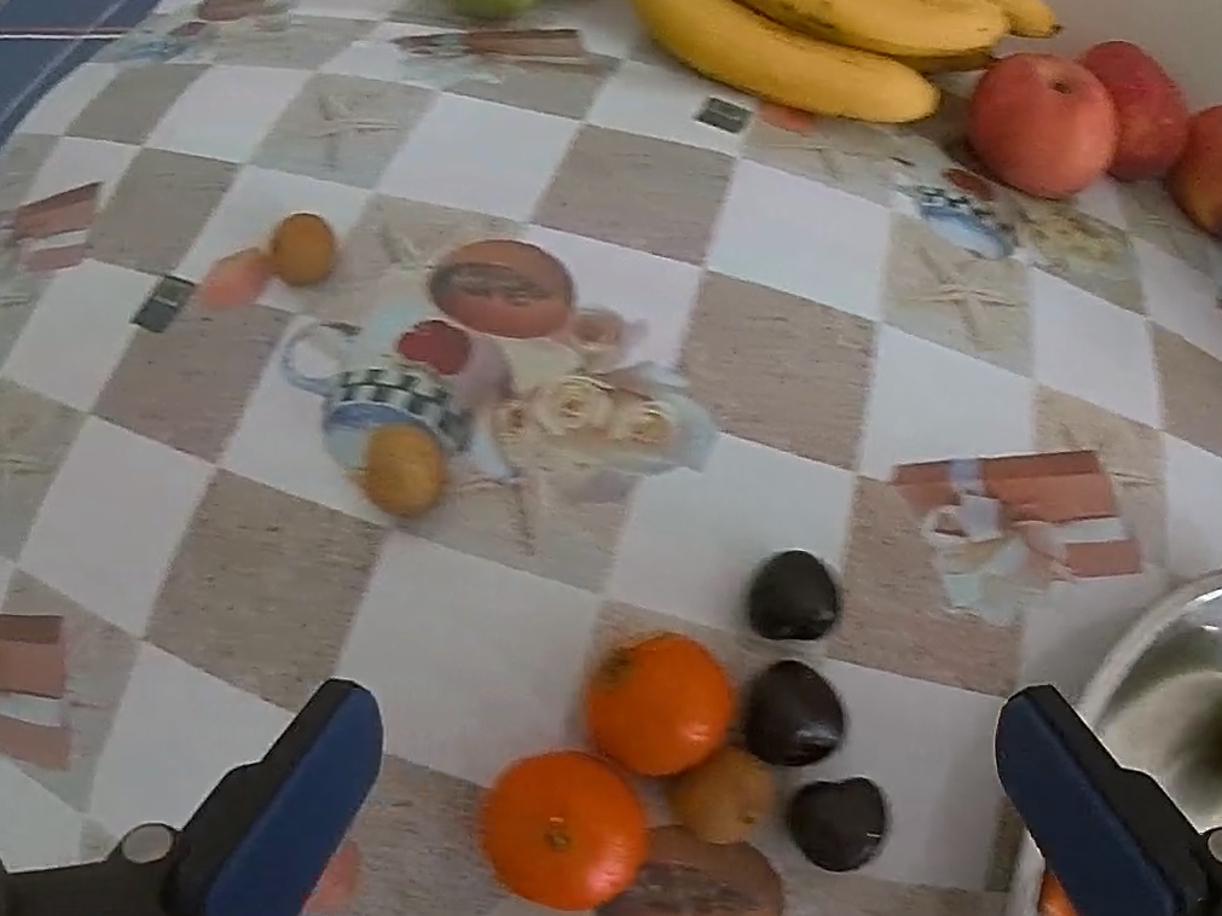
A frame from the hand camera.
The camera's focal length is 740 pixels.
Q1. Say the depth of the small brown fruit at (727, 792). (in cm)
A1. Approximately 17 cm

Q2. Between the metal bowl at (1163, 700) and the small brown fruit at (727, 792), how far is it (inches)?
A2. Approximately 6 in

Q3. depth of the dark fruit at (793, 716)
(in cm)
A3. Approximately 18 cm

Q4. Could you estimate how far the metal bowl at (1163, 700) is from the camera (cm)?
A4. Approximately 21 cm

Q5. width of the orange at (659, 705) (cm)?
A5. Approximately 4 cm

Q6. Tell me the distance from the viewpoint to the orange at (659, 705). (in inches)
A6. Approximately 7 in

